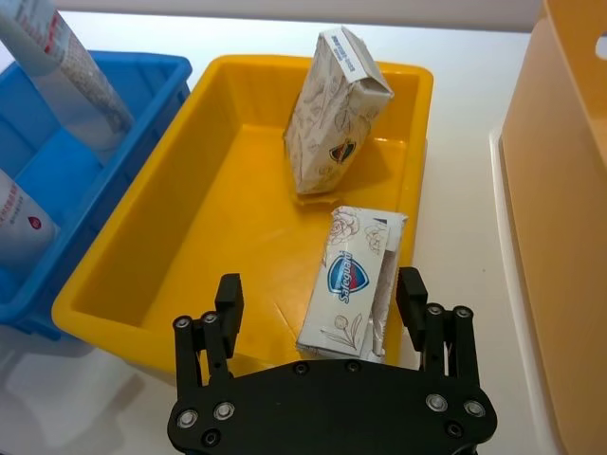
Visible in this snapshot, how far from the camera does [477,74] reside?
37.3cm

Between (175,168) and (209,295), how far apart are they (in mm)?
95

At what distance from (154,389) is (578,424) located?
0.773 ft

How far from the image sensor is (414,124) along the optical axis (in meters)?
0.24

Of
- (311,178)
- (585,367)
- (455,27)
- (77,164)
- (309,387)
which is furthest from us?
(455,27)

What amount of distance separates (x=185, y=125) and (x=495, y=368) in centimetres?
26.8

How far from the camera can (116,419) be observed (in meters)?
0.23

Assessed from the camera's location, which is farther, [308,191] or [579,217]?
[308,191]

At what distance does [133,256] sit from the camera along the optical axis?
23.9 cm

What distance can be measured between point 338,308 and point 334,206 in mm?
166

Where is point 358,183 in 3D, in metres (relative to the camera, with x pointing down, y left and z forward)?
(-0.036, -0.044, 0.307)

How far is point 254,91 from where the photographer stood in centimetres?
32.3

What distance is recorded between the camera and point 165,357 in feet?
0.57

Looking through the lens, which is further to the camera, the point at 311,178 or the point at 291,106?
the point at 291,106

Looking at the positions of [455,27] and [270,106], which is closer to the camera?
[270,106]

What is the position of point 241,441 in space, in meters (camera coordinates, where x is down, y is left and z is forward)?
(0.056, 0.017, 0.097)

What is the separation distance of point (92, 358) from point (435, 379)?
23.5 cm

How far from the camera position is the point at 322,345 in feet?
0.44

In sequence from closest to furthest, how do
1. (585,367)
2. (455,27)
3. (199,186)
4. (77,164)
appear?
(585,367)
(199,186)
(77,164)
(455,27)

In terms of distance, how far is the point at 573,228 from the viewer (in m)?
0.18

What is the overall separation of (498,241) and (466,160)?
7.9cm

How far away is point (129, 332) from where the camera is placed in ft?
0.60

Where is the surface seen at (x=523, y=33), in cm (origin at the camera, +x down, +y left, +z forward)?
(-21.0, -23.7, 40.1)
